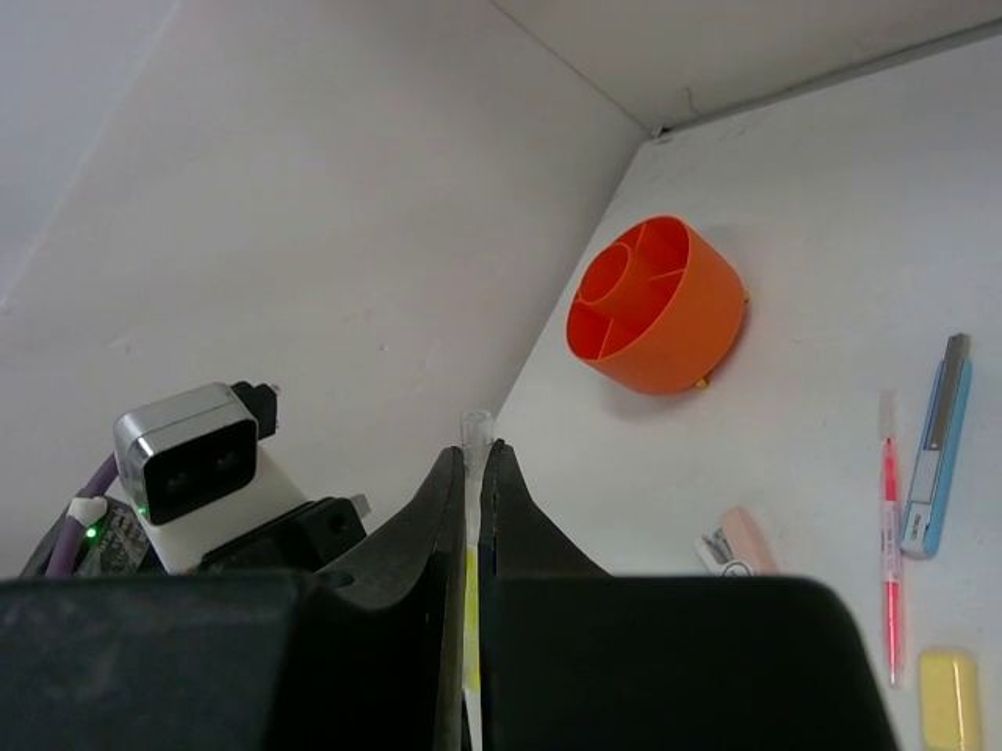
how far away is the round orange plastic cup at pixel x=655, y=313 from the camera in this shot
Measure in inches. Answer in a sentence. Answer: From the viewpoint of this photo, the round orange plastic cup at pixel x=655, y=313 is 20.9 in away.
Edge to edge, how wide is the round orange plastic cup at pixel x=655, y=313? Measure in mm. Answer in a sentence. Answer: For the round orange plastic cup at pixel x=655, y=313, the width is 142 mm.
